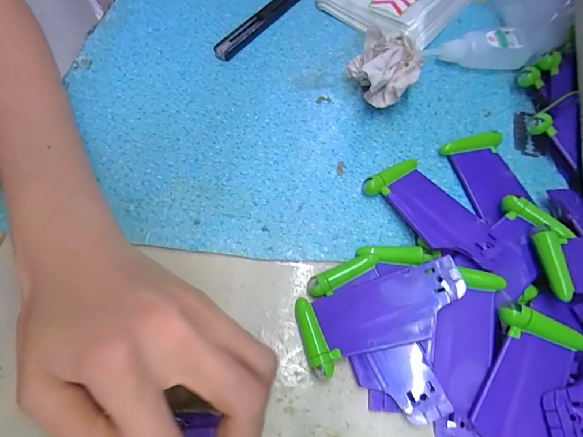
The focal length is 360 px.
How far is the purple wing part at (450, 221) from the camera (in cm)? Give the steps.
Opposite edges: (373, 175), (534, 280)
Physical size ≈ 11.9 cm
Size in pixels = √((534 - 373)² + (280 - 175)²) = 192 px
Distance = focal length · physical size / size in pixels = 360 · 11.9 / 192 = 22.3 cm
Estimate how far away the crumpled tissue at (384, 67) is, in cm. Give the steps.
Opposite edges: (405, 34), (366, 101)
Physical size ≈ 5.7 cm
Size in pixels = √((405 - 366)² + (101 - 34)²) = 78 px
Distance = focal length · physical size / size in pixels = 360 · 5.7 / 78 = 26.3 cm
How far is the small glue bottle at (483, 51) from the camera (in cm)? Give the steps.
Opposite edges: (423, 51), (531, 51)
Physical size ≈ 8.7 cm
Size in pixels = 531 - 423 = 108 px
Distance = focal length · physical size / size in pixels = 360 · 8.7 / 108 = 29.0 cm
